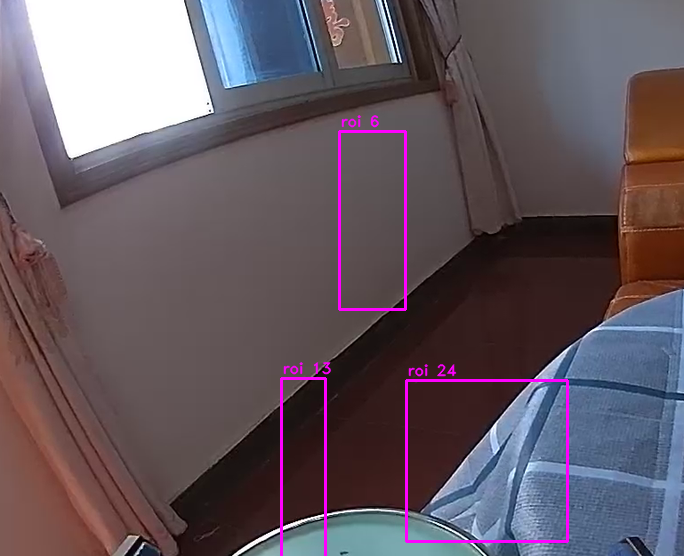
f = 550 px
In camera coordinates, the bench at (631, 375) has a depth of 0.4m.
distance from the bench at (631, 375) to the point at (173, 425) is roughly 1.1m
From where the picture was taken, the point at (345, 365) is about 1.8m away.
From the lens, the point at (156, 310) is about 1.3m away.
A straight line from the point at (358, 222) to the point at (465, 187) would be 0.9m long.
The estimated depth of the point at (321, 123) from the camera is 1.8m.
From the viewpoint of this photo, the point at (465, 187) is 2.6m away.
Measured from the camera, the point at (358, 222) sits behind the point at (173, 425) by 0.7m.
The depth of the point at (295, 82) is 1.8m.
